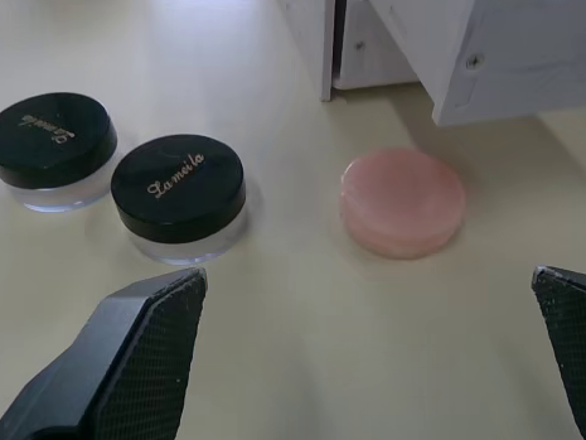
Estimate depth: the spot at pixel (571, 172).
23.1 centimeters
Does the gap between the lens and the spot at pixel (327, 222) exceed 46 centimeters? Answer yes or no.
no
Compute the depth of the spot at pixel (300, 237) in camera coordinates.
21.1 centimeters
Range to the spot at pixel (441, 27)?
15.5 centimeters
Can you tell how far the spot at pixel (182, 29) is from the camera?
32.4 centimeters
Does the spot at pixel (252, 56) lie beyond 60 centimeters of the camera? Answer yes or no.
no
